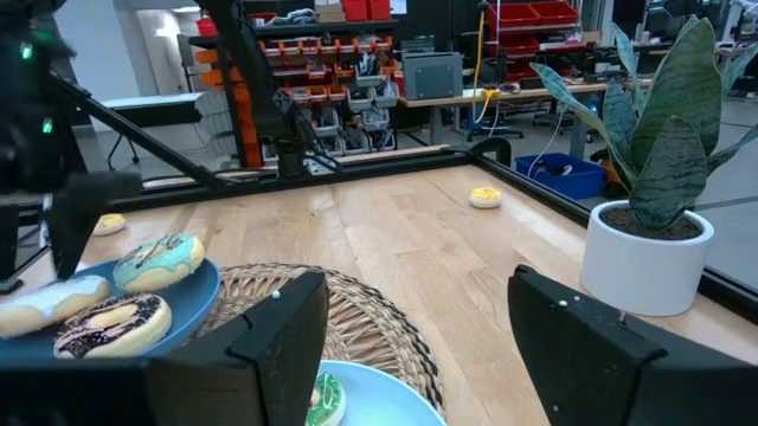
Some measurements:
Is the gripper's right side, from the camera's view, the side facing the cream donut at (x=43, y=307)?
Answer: No.
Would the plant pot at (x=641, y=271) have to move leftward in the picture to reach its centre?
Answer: Yes.
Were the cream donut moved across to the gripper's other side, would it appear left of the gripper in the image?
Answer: No.
